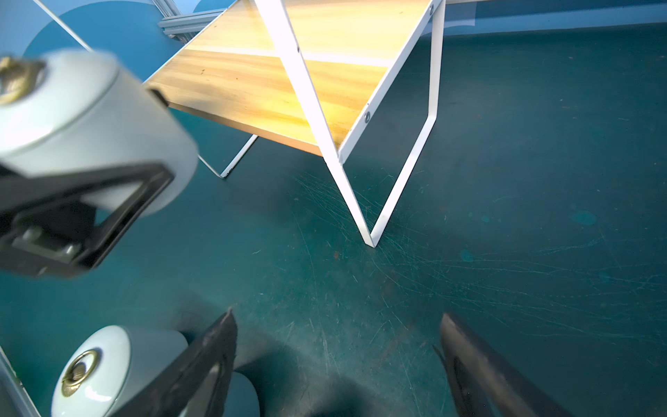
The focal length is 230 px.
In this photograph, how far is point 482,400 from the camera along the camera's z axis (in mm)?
65

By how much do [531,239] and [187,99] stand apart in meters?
0.38

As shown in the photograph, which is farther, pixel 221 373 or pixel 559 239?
pixel 559 239

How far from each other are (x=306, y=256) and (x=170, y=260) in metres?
0.22

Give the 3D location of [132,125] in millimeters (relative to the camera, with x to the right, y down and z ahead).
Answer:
(-116, -40, 135)

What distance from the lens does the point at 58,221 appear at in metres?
0.13

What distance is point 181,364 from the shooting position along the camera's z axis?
7.3cm

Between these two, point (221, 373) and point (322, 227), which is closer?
point (221, 373)

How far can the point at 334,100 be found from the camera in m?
0.17

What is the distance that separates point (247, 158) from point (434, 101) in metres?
0.32

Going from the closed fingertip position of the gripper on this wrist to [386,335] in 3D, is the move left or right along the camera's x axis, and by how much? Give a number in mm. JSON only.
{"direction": "right", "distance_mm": 53}

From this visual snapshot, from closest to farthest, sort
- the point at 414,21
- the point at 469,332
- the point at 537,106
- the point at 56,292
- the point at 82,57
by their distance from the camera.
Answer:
1. the point at 469,332
2. the point at 82,57
3. the point at 414,21
4. the point at 537,106
5. the point at 56,292

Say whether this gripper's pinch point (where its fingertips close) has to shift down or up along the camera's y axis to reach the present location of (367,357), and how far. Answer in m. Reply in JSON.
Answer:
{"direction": "down", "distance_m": 0.093}

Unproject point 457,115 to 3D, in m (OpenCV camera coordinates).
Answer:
(0.182, -0.115, 0.341)

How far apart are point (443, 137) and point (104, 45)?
80.6 cm

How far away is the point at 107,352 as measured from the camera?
0.21m

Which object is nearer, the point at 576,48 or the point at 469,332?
the point at 469,332

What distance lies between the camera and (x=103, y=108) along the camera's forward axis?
0.408ft

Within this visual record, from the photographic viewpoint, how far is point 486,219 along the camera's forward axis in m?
0.26

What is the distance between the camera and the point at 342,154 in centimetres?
15.0

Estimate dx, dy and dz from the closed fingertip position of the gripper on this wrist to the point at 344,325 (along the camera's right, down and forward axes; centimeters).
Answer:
(1.2, 7.3, 15.1)

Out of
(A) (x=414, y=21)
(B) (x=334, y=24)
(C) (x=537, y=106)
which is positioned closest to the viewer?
(A) (x=414, y=21)

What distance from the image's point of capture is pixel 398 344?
22.6 cm

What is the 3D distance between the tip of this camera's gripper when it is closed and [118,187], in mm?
144

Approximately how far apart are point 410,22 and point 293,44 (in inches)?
6.13

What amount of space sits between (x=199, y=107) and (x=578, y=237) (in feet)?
1.26

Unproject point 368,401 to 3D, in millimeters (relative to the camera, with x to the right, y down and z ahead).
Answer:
(33, 170, 211)
